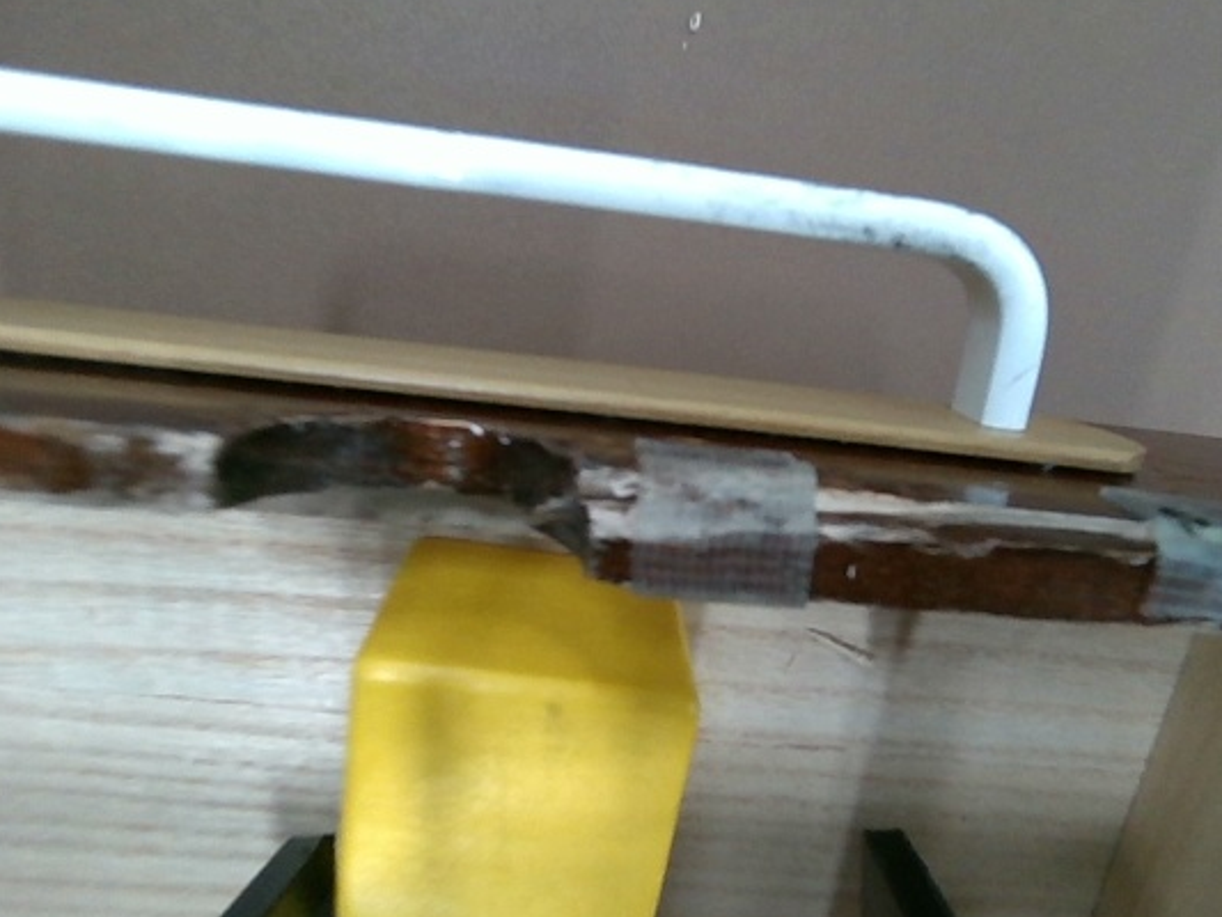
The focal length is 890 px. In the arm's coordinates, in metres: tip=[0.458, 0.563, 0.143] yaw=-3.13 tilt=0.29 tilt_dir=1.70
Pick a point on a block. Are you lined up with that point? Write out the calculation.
Block: pixel (519, 748)
Where the gripper would land: (600, 846)
Gap right in the picture ≈ -0.011 m
Gap up in the picture ≈ 0.040 m
Picture right, in the arm's axes = (cos(yaw), sin(yaw)) = (cos(-3.13), sin(-3.13)) = (-1.000, -0.012)
Picture up, in the arm's axes = (-sin(yaw), cos(yaw)) = (0.012, -1.000)
Move = gap right · picture right + gap up · picture up = -0.011 · (-1.000, -0.012) + 0.040 · (0.012, -1.000) = (0.011, -0.040) m
Target = tip + move = (0.458, 0.563) + (0.011, -0.040) = (0.469, 0.523) m
Distance to move = √(0.011² + (-0.040)²) = 0.041 m
Lined up (within 0.02 m)? 0.041 ≥ 0.02, so no
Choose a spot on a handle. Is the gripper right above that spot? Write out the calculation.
Handle: pixel (496, 166)
Where the gripper would land: (600, 846)
Gap right in the picture ≈ -0.010 m
Gap up in the picture ≈ 0.117 m
Picture right, in the arm's axes = (cos(yaw), sin(yaw)) = (cos(-3.13), sin(-3.13)) = (-1.000, -0.012)
Picture up, in the arm's axes = (-sin(yaw), cos(yaw)) = (0.012, -1.000)
Move = gap right · picture right + gap up · picture up = -0.010 · (-1.000, -0.012) + 0.117 · (0.012, -1.000) = (0.011, -0.117) m
Target = tip + move = (0.458, 0.563) + (0.011, -0.117) = (0.469, 0.446) m
Distance to move = √(0.011² + (-0.117)²) = 0.118 m
Lined up (within 0.02 m)? 0.118 ≥ 0.02, so no
